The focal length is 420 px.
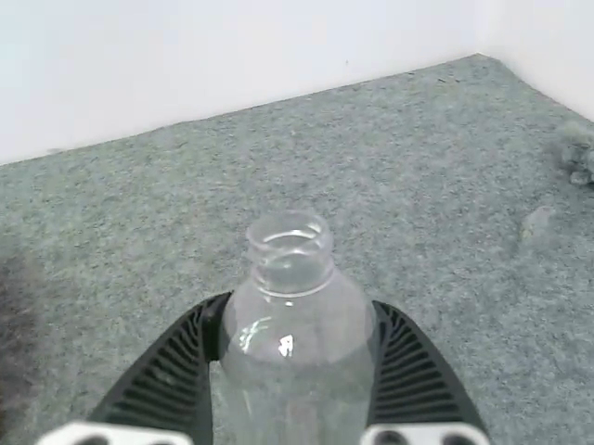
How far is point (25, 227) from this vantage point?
0.329m

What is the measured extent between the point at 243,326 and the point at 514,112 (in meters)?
0.385

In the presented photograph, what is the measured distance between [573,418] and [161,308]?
0.243 metres

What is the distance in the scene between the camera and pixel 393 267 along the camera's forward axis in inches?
11.15

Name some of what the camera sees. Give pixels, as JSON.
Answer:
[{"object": "clear bottle", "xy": [290, 287]}]

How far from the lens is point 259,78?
16.40 inches

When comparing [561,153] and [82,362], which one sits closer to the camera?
[82,362]

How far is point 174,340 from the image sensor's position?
0.338ft

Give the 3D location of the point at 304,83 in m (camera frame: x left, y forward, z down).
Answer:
(0.001, 0.437, -0.146)

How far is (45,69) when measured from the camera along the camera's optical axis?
0.352 meters

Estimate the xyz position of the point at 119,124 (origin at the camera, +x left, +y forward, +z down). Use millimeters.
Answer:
(177, 398, -94)

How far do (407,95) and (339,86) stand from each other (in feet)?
0.243

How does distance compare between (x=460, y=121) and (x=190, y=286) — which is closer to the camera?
(x=190, y=286)

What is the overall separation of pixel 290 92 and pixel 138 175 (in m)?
0.176

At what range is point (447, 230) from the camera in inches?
11.91

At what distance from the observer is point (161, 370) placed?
0.305 ft

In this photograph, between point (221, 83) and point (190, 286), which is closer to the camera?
point (190, 286)

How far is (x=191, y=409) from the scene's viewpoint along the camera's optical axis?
8.7 centimetres
